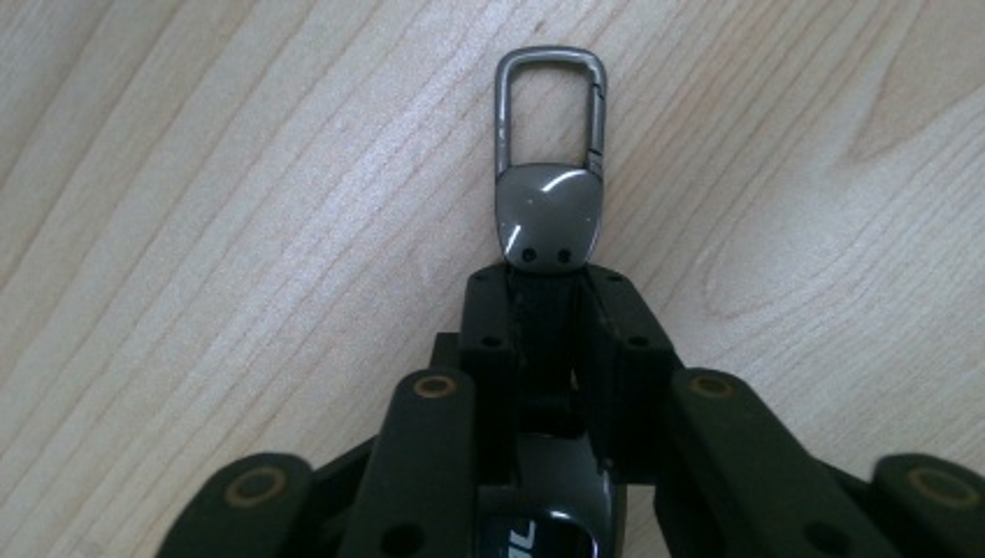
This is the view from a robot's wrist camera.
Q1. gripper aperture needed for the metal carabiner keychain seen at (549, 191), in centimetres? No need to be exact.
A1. ~2 centimetres.

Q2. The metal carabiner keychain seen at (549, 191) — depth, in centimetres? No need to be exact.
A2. ~8 centimetres.

